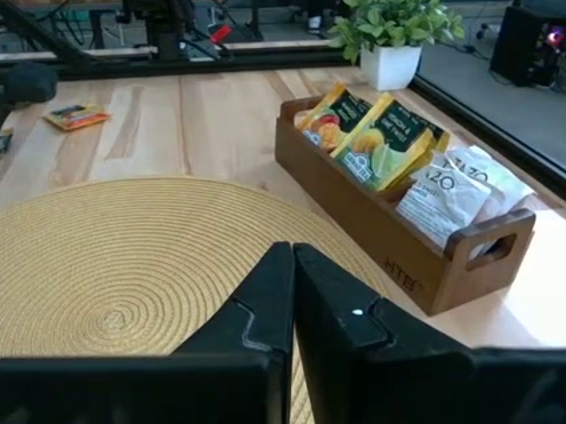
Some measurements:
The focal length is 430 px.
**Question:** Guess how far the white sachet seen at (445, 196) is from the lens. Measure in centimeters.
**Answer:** about 30 cm

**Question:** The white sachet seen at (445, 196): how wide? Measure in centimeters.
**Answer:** about 5 cm

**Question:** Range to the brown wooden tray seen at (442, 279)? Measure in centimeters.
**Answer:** about 28 cm

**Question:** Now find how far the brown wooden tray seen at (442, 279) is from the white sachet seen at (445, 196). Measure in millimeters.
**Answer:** about 57 mm

